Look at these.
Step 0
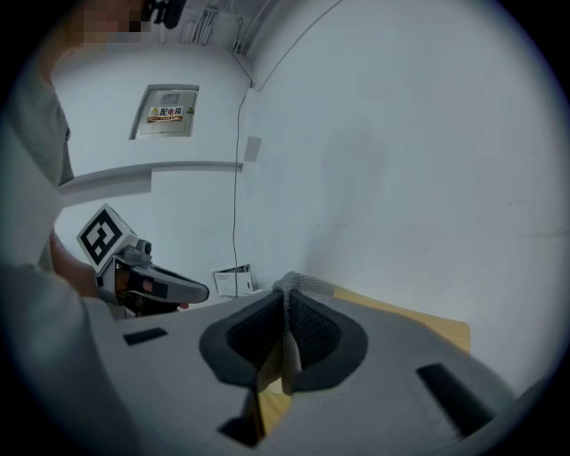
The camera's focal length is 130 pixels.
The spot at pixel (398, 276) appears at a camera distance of 0.30 m.
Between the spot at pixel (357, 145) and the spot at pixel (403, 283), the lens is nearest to the spot at pixel (403, 283).
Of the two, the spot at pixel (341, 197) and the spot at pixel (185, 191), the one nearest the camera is the spot at pixel (341, 197).
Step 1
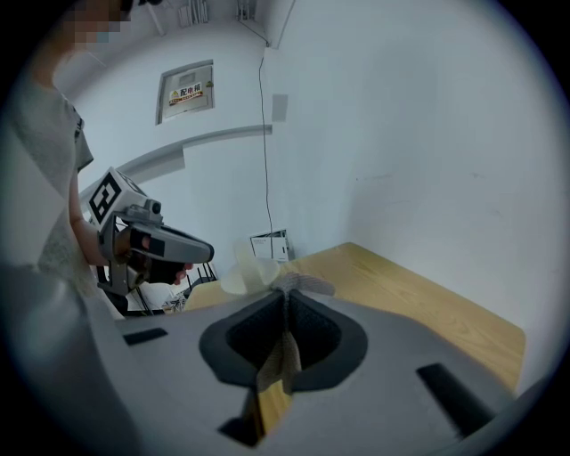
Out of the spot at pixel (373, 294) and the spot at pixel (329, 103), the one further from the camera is the spot at pixel (329, 103).
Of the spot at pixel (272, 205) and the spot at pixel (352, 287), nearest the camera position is the spot at pixel (352, 287).
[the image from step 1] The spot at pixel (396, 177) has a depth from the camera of 0.27 m.
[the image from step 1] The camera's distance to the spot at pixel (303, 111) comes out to 0.58 m.
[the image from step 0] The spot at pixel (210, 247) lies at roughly 0.88 m from the camera.
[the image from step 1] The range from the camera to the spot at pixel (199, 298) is 0.32 m.
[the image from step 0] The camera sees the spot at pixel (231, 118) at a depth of 0.87 m.
